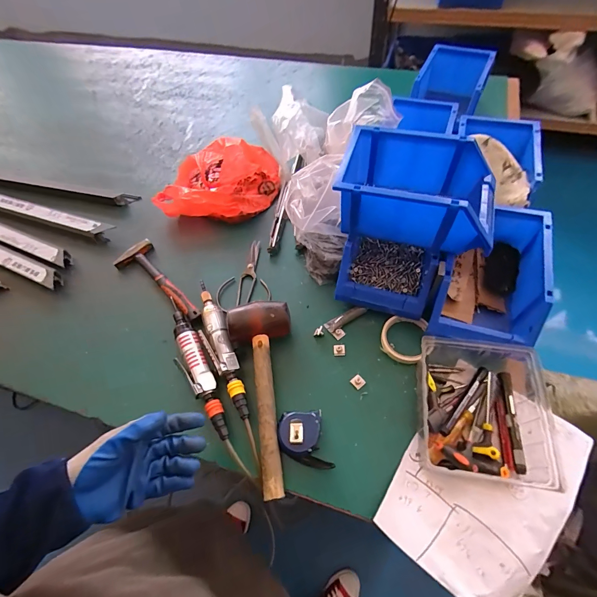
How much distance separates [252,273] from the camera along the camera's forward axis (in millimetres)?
691

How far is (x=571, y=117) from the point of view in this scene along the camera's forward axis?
1.80 metres

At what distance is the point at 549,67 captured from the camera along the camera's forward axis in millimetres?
1565

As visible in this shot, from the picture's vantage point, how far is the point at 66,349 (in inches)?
25.16

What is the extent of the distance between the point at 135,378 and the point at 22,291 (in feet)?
1.16

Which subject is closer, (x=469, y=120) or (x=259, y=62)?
(x=469, y=120)

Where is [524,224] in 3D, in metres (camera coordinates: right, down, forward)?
(0.408, -0.133, 0.591)

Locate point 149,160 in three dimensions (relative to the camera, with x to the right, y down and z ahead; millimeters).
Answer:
(-434, -402, 956)

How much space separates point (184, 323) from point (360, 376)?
1.102 ft

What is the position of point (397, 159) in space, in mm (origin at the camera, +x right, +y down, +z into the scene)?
(175, -245, 579)

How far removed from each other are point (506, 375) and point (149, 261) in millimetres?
725

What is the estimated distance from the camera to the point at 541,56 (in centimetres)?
155.9

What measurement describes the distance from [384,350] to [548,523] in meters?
0.31

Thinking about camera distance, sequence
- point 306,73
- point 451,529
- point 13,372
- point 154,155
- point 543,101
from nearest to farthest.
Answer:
point 451,529 < point 13,372 < point 154,155 < point 306,73 < point 543,101

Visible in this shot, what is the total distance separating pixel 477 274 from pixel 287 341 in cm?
38.4

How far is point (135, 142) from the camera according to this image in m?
0.98

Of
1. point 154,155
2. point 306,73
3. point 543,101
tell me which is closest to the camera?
point 154,155

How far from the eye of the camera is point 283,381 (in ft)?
1.93

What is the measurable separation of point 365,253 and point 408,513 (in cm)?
43.4

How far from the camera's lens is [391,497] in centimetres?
46.6

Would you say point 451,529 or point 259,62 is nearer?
point 451,529

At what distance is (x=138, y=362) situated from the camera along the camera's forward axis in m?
0.63

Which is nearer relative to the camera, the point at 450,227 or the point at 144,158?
the point at 450,227
